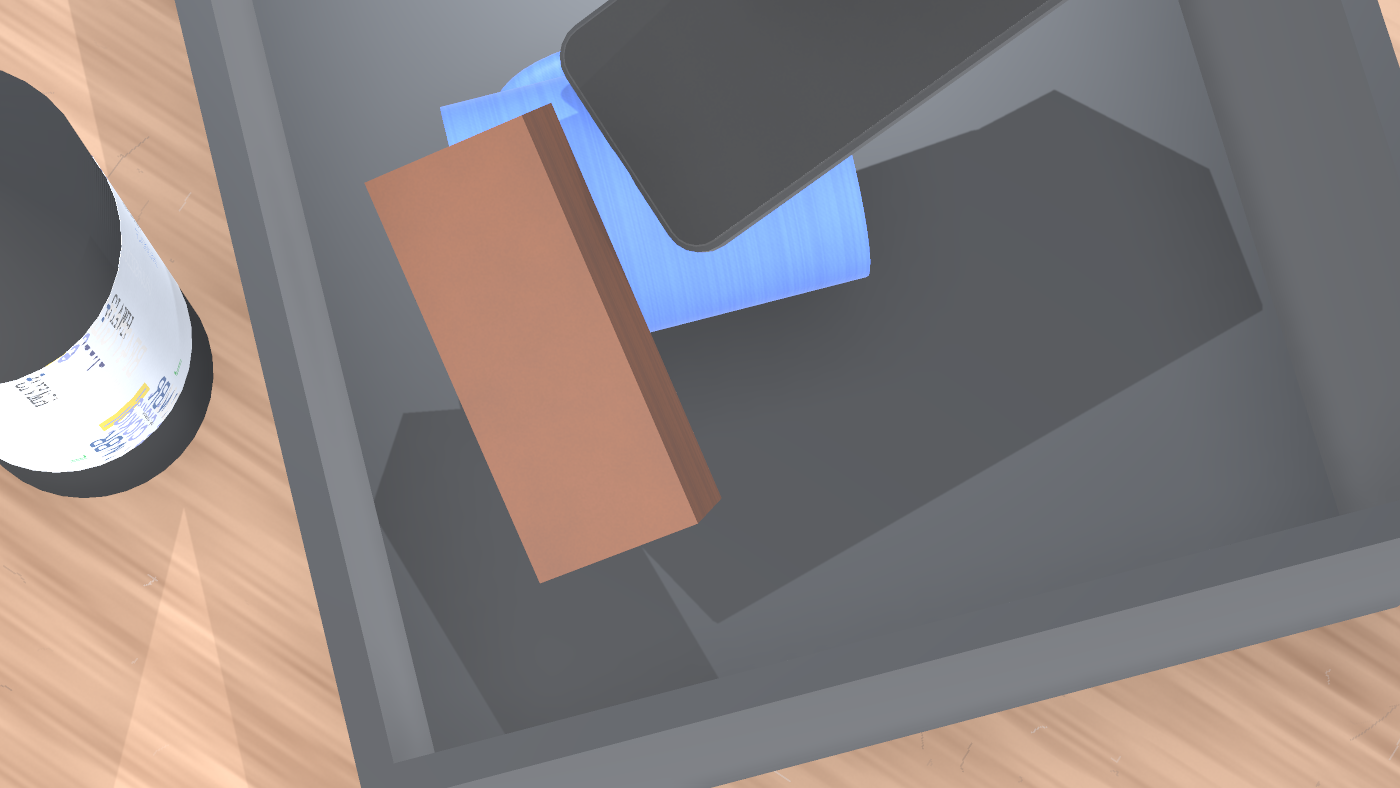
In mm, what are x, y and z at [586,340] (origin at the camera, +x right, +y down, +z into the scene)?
(-31, -15, 843)

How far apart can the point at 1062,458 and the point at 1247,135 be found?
0.112 metres

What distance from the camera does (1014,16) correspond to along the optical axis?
843mm

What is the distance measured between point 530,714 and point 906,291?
0.569 feet

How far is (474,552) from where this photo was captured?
36.99 inches

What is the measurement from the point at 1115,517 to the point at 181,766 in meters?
0.291

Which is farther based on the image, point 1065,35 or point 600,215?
point 1065,35

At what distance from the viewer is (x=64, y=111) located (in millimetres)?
975

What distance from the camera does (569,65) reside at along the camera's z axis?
2.889 feet

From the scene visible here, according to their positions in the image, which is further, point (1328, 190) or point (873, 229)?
point (873, 229)

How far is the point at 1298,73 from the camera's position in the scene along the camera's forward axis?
2.819 feet

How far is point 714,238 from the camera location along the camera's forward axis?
870 mm

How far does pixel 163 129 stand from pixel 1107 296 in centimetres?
29.9

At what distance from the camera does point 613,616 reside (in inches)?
36.81

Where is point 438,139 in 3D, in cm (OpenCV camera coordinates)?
(-8.2, -7.9, 96.9)

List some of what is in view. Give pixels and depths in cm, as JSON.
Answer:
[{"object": "block", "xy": [545, 344], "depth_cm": 84.6}]

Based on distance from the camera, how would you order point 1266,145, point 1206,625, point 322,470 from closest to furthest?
point 322,470 < point 1206,625 < point 1266,145

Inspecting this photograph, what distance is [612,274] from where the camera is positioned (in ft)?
2.810
